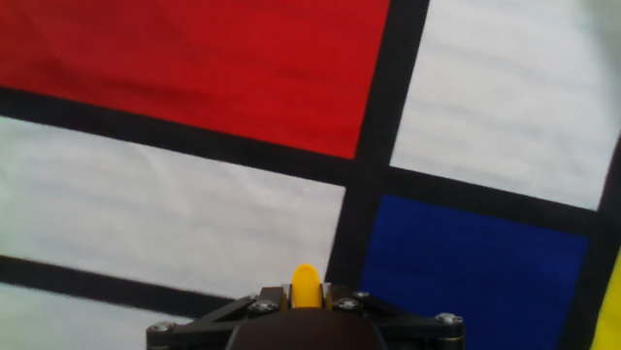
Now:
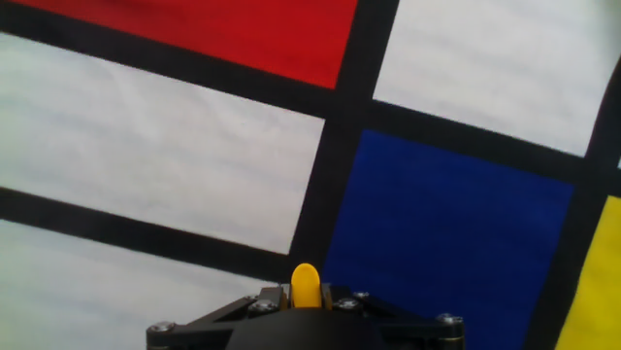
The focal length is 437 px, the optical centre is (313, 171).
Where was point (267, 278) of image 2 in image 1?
hidden
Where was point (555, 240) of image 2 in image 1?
[570, 291]
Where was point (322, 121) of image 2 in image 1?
[343, 188]
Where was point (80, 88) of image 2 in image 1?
[117, 171]
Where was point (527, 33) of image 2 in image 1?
[536, 97]
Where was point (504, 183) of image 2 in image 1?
[519, 239]
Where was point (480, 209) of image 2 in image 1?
[497, 265]
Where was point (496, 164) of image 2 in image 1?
[511, 222]
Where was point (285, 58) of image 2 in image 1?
[306, 133]
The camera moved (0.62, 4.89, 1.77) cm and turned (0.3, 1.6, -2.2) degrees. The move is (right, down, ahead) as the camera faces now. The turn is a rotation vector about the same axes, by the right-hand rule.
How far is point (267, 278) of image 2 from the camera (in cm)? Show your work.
In image 1: hidden, so can't triangulate
Depth by eye ≈ 30.3 cm
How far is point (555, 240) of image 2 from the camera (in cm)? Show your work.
In image 1: (570, 291)
Lens distortion: small
Without the rotation = (570, 291) rotated by (-0.3, -1.6, 2.2) degrees = (549, 301)
Shift in y = 301 - 240 = 61 px
Pixels from centre = 301 - 171 = 130 px
Depth = (focal length × move down - pixels from centre × move ahead) / shift = (437 × 4.89 - 130 × 1.77) / 61 = (2136.93 - 230.1) / 61 = 1906.83 / 61 = 31.3 cm
